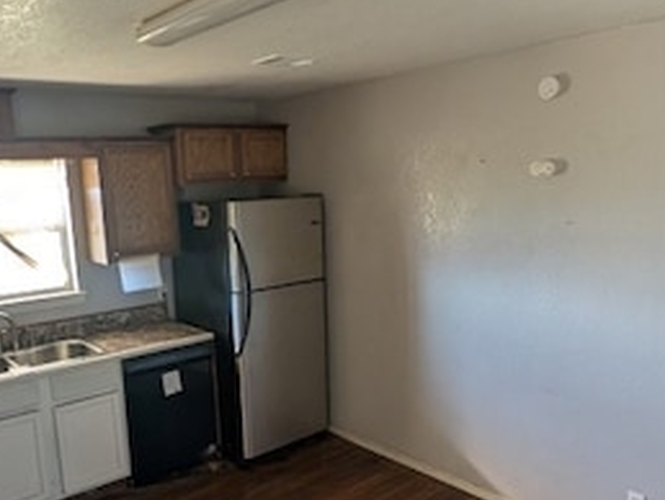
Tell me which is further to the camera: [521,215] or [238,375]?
[238,375]

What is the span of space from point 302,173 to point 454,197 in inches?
51.4

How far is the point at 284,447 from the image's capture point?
4159 mm

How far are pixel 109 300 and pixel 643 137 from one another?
10.3 ft

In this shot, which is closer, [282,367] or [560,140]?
[560,140]

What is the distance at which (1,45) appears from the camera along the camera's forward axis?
2402mm

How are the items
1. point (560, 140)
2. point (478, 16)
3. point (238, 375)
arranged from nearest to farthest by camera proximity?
point (478, 16) < point (560, 140) < point (238, 375)

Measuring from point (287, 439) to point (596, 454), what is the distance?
1.91m

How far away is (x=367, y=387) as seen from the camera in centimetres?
417

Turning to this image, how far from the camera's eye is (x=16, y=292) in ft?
12.0

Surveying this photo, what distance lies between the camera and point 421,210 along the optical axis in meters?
3.72

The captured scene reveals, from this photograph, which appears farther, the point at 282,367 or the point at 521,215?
the point at 282,367

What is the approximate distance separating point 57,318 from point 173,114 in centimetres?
158

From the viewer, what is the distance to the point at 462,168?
3483 mm

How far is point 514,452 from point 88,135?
3.10 metres

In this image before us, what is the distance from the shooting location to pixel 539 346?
324 cm

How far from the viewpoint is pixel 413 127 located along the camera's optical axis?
369 centimetres

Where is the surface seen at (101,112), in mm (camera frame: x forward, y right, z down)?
(3911, -1479, -853)

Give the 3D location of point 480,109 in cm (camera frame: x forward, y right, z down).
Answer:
(336, 73, -69)

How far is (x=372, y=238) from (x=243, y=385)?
1233 millimetres

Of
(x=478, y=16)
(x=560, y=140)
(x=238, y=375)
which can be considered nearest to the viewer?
(x=478, y=16)

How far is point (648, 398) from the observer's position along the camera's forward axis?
287cm

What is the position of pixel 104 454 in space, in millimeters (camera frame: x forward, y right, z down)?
(3439, -1335, 1200)
